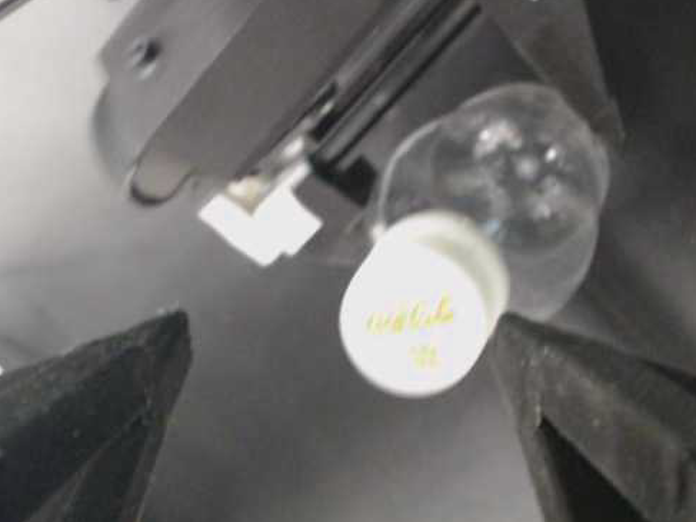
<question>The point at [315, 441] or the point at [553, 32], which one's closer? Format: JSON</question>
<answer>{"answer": "point at [553, 32]"}</answer>
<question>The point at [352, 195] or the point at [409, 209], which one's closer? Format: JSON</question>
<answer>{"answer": "point at [409, 209]"}</answer>
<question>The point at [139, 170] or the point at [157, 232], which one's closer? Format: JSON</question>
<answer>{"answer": "point at [139, 170]"}</answer>
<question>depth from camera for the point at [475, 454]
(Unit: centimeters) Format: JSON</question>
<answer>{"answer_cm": 42.7}</answer>
